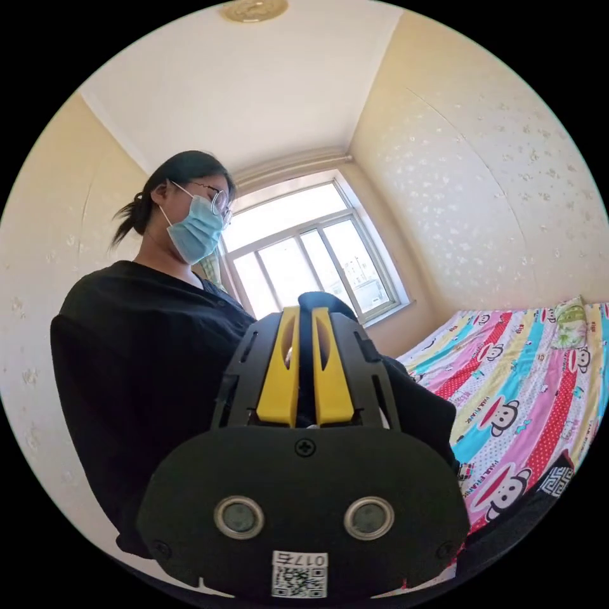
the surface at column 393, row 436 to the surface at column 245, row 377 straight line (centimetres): 6.2
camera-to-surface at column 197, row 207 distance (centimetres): 23.8
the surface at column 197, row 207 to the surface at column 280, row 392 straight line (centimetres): 31.7
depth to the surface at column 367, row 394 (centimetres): 6.4
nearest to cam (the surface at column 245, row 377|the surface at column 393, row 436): surface at column 393, row 436
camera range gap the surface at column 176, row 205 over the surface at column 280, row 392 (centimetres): 15.2
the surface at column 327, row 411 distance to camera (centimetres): 6.0
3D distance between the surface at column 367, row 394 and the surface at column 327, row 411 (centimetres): 1.8
